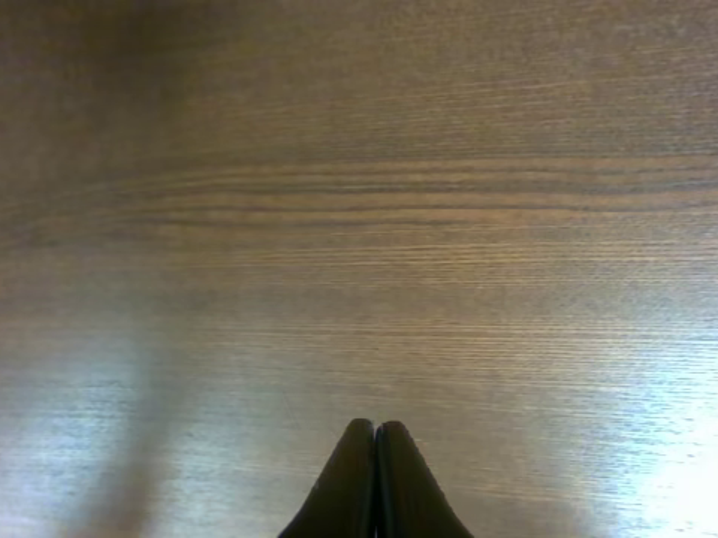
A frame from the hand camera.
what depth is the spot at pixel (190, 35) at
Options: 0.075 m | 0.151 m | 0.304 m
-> 0.304 m
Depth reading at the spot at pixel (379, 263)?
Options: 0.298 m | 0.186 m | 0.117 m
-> 0.298 m
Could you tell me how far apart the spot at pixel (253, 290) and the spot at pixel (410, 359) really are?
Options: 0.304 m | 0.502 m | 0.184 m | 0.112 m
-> 0.112 m
